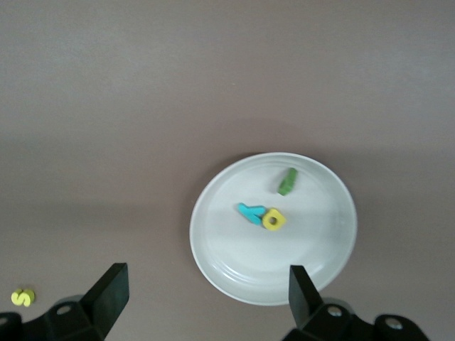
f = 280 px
How far away does the plate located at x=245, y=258 sit from the point where this was shot, in cm? Return JSON.
Answer: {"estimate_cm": 35.6}
Do we move right or left to line up with the plate? Return JSON.
Answer: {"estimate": "right"}
